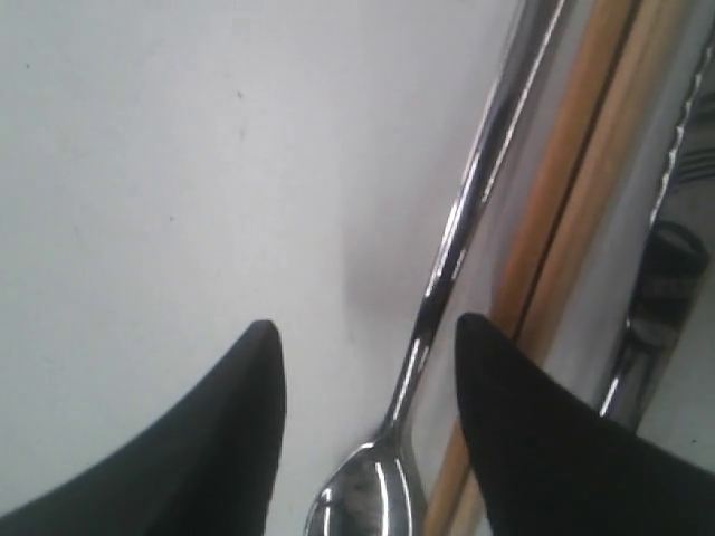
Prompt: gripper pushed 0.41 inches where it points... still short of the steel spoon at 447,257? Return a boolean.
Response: True

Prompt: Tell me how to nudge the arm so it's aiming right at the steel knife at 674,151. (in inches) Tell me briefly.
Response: Translate 2.5 inches to the right and 2.1 inches up.

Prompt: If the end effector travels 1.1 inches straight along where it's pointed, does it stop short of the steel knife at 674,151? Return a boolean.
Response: False

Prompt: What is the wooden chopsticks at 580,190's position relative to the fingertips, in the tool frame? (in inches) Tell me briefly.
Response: 1.9 inches to the right, 1.7 inches up and 0.7 inches forward.

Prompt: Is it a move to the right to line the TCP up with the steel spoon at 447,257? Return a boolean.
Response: True

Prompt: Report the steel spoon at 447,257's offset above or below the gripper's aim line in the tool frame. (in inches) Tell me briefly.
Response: Go 0.9 inches up.

